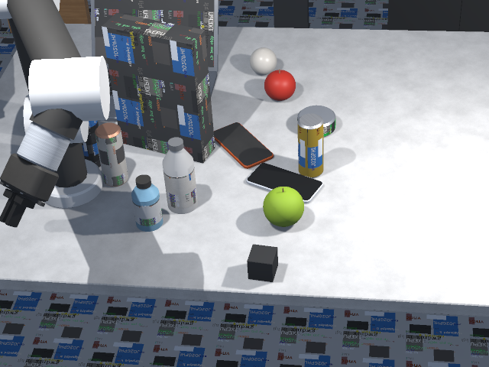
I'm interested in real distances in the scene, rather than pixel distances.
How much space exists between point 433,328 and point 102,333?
90.5cm

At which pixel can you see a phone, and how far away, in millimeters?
[242,145], 2157 millimeters

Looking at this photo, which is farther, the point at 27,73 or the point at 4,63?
the point at 4,63

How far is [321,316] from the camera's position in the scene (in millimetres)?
2721

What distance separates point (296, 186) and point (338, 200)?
95 millimetres

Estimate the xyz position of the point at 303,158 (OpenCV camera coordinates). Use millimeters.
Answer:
(123, -51, 2040)

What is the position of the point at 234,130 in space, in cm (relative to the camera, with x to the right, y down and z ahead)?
(-2.1, -11.9, 220.3)

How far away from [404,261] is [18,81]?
1098 millimetres

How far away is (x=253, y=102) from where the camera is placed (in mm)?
2297

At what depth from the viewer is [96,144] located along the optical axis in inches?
82.53

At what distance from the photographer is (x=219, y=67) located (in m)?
2.422

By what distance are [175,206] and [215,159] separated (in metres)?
0.191

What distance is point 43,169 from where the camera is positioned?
152.5 cm

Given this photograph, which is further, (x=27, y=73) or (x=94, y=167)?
(x=94, y=167)

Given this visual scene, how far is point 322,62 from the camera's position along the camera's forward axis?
7.931ft

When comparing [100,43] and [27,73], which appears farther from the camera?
[100,43]

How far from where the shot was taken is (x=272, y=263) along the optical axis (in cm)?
181.0

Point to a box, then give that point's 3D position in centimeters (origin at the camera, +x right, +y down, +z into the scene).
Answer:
[160,84], at (-17.5, -20.5, 204.1)

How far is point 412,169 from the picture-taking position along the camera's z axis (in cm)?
207.6
